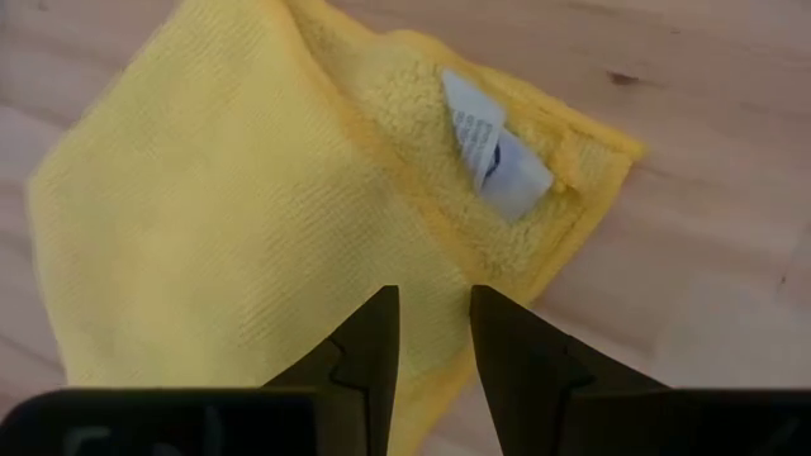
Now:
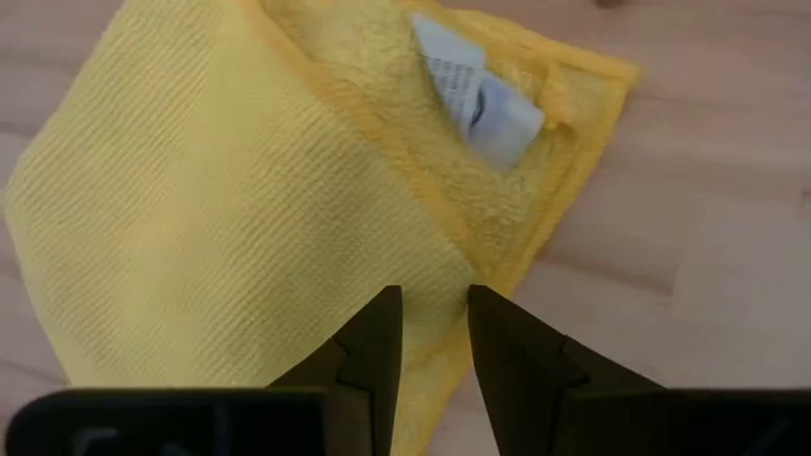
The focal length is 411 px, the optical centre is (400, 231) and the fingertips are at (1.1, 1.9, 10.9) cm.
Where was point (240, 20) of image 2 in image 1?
[280, 46]
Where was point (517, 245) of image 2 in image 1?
[516, 290]
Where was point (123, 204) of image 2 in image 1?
[147, 207]
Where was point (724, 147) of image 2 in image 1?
[716, 229]
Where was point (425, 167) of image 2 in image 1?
[437, 209]
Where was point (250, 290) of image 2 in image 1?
[260, 301]
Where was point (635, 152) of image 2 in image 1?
[633, 221]
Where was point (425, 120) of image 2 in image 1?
[442, 166]
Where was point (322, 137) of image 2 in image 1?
[344, 168]
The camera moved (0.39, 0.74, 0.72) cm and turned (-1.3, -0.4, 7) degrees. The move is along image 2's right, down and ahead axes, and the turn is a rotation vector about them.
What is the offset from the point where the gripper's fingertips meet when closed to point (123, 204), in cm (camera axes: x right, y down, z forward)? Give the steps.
Same point in image 1: (147, 207)
Lens distortion: small
With the camera's turn undone = (147, 207) rotated by (1.3, 0.4, -7) degrees = (149, 229)
Parallax in x = 149 - 123 = 26 px
Pixels from centre = 149 - 400 = -251 px
Depth = (focal length × move right - pixels from centre × move ahead) / parallax = (411 × 0.39 - (-251) × 0.72) / 26 = (160.29 - (-180.72)) / 26 = 341.01 / 26 = 13.1 cm
Right of the camera = (x - centre x) × depth / focal length = (123 - 400) × 13.1 / 411 = -8.8 cm
Down from the camera = (y - centre y) × depth / focal length = (204 - 231) × 13.1 / 411 = -0.9 cm
From the fingertips = (right, down, depth) - fingertips = (-8.8, -0.9, 13.1) - (1.1, 1.9, 10.9) = (-9.9, -2.8, 2.2) cm
Is that point where the fingertips would close? no
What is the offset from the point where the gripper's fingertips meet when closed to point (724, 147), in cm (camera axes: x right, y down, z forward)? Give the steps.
Same point in image 1: (716, 229)
Lens distortion: small
With the camera's turn undone = (716, 229) rotated by (1.3, 0.4, -7) degrees = (718, 181)
Parallax in y = 181 - 147 = 34 px
Pixels from centre = 181 - 231 = -50 px
Depth = (focal length × move down - pixels from centre × move ahead) / parallax = (411 × 0.74 - (-50) × 0.72) / 34 = (304.14 - (-36)) / 34 = 340.14 / 34 = 10.0 cm
Right of the camera = (x - centre x) × depth / focal length = (724 - 400) × 10.0 / 411 = 7.9 cm
Down from the camera = (y - centre y) × depth / focal length = (147 - 231) × 10.0 / 411 = -2.0 cm
From the fingertips = (right, down, depth) - fingertips = (7.9, -2.0, 10.0) - (1.1, 1.9, 10.9) = (6.8, -3.9, -0.9) cm
Is that point where the fingertips would close? no
